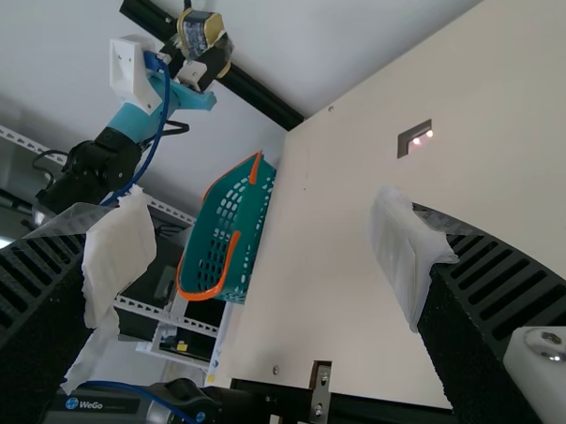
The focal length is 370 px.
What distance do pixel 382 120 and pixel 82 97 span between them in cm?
91.5

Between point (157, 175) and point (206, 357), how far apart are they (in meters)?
0.812

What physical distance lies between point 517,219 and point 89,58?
102.7 centimetres

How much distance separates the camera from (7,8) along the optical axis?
2.853 feet

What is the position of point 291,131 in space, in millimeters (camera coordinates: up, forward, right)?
(206, 943, 23)

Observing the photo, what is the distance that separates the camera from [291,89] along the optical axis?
2.952 feet

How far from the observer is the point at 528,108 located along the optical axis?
0.440 metres

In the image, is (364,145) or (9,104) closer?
(364,145)

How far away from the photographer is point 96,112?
45.21 inches

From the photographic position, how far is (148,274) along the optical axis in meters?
1.344

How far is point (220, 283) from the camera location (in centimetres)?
79.9

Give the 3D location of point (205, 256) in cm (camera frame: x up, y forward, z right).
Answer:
(-12.4, 101.4, -21.3)

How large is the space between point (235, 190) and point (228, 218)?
0.300 feet

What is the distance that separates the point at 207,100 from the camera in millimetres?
523

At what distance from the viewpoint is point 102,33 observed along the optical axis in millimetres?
873

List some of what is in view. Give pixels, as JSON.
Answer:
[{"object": "can", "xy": [201, 30]}, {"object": "teal basket", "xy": [228, 235]}]

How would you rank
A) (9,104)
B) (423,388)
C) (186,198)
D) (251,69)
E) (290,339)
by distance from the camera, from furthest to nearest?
(186,198), (9,104), (251,69), (290,339), (423,388)

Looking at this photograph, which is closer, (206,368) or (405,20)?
(405,20)
